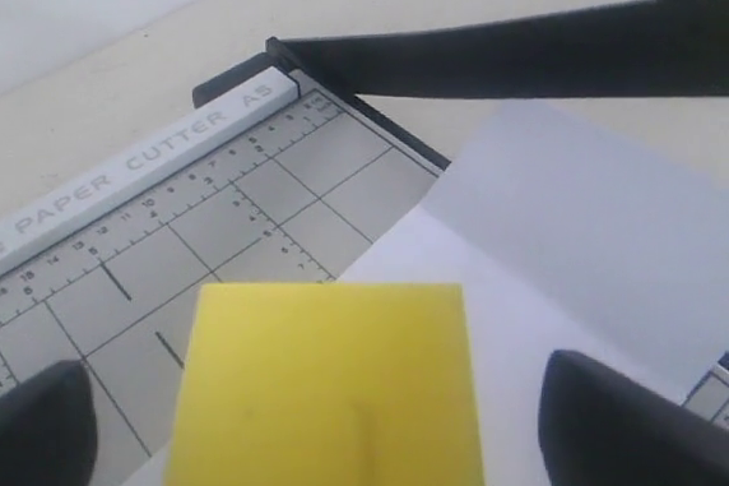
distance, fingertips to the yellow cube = 13 millimetres
